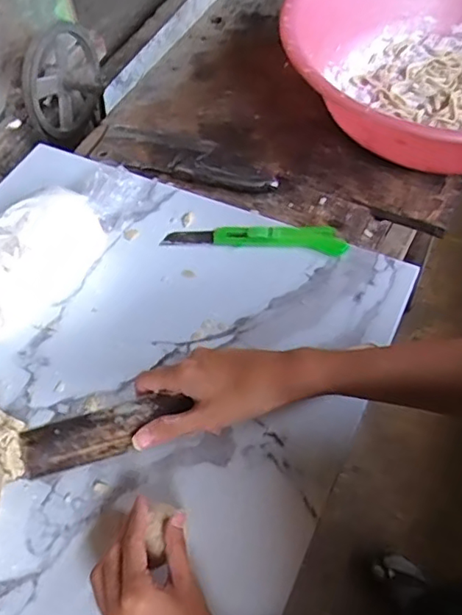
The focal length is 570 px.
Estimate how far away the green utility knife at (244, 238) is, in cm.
61.7
